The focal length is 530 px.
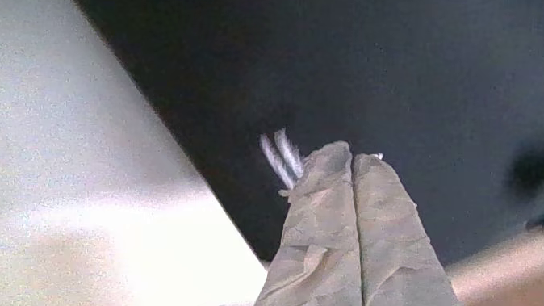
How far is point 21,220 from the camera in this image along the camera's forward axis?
24.8 cm

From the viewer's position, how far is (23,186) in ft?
0.832

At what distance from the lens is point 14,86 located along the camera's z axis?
26.5 cm

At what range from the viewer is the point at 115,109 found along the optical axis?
0.916 ft

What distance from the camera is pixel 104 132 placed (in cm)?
27.0

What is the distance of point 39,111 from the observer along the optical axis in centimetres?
26.2

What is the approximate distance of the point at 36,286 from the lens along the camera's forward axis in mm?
623
